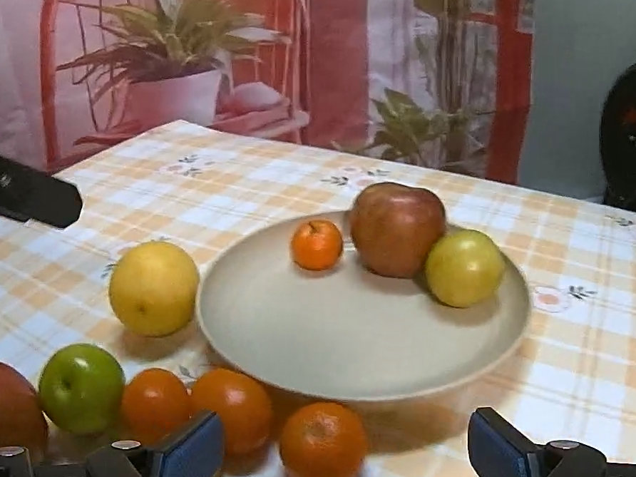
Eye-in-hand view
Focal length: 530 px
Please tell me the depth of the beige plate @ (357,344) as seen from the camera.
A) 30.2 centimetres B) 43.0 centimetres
A) 30.2 centimetres

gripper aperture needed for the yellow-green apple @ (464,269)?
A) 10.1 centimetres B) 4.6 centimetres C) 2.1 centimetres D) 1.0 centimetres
B) 4.6 centimetres

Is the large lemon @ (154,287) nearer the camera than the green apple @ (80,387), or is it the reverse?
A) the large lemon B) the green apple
B) the green apple

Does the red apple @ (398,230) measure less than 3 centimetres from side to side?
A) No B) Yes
A) No

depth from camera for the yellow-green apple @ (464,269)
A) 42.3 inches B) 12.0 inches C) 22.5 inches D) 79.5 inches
B) 12.0 inches

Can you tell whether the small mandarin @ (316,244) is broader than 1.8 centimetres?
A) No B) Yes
B) Yes

